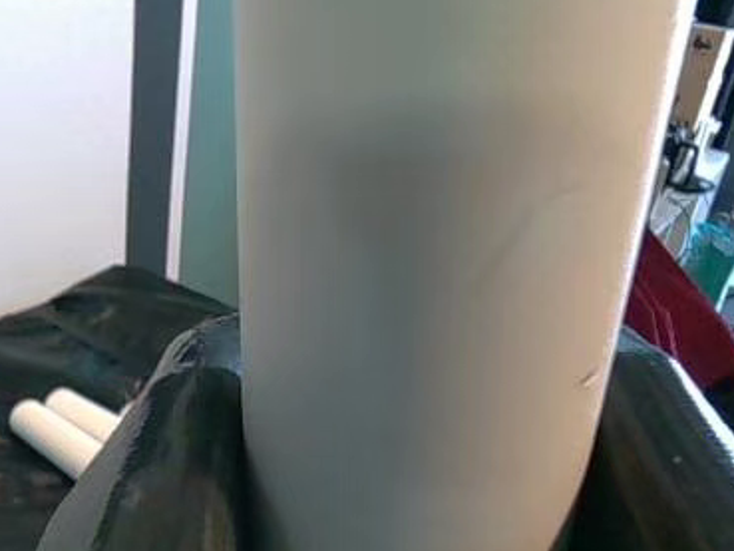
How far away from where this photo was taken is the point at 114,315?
0.757 metres

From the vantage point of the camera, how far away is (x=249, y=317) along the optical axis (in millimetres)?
65

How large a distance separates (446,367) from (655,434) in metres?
0.019

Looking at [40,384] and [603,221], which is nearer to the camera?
[603,221]

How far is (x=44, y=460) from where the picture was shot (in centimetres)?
52.4

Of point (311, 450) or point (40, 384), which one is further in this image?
point (40, 384)

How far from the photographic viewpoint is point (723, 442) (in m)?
0.064

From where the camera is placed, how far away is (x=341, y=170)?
0.057 metres

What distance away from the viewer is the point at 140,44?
2.844 ft

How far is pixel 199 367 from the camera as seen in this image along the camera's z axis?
75 millimetres

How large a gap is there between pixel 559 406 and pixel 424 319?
1.3cm

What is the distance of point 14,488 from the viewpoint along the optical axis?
0.492 meters

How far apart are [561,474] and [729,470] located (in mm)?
12

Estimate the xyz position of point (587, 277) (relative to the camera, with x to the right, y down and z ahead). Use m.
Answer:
(0.016, 0.000, 0.059)

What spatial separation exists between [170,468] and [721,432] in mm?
44

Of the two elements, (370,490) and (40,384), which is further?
(40,384)

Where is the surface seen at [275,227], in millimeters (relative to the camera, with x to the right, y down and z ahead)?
(-7, -4, 60)

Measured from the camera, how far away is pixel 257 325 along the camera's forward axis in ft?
0.209

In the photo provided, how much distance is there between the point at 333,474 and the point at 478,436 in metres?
0.012

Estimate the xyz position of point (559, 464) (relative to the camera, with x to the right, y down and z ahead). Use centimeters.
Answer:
(1.5, 1.5, 6.4)
